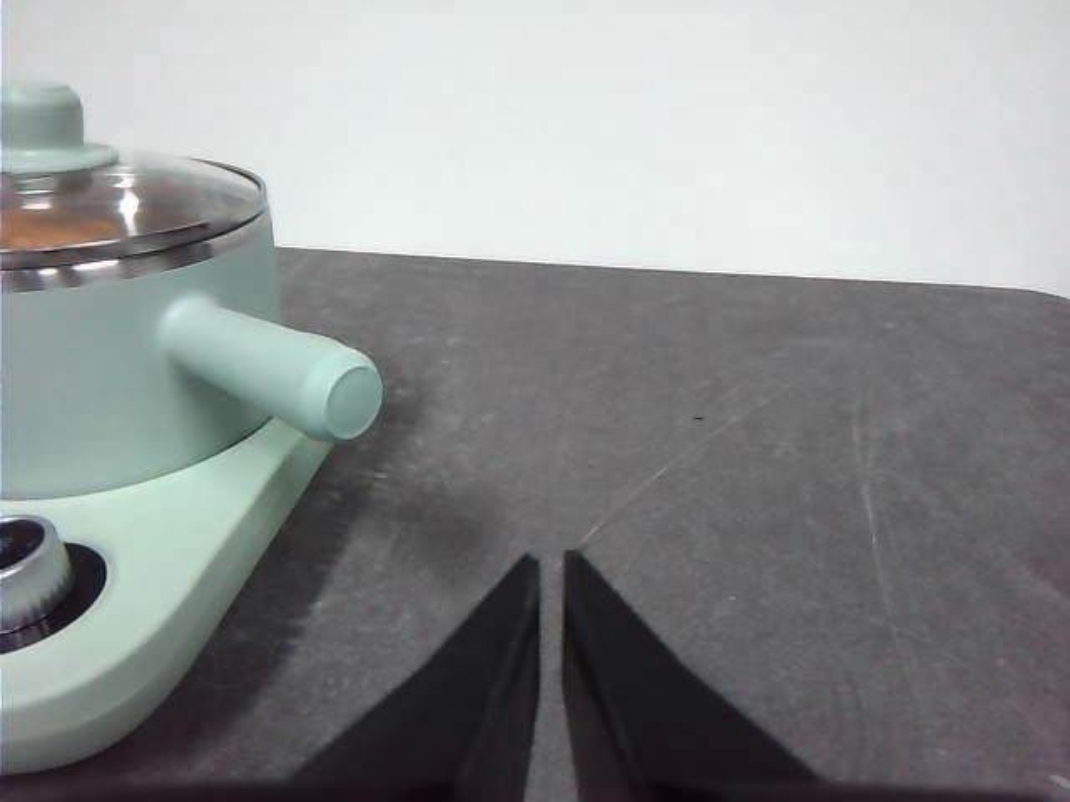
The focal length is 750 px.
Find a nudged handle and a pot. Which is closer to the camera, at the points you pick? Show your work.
Nudged handle: at (303, 376), depth ≈ 23.4 cm
Pot: at (146, 351), depth ≈ 26.8 cm
Comparison: 23.4 < 26.8
Answer: nudged handle
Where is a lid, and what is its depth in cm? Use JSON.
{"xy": [79, 201], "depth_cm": 27.1}
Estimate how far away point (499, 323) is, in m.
0.584
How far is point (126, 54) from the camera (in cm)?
66.0
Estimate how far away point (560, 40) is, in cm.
62.3
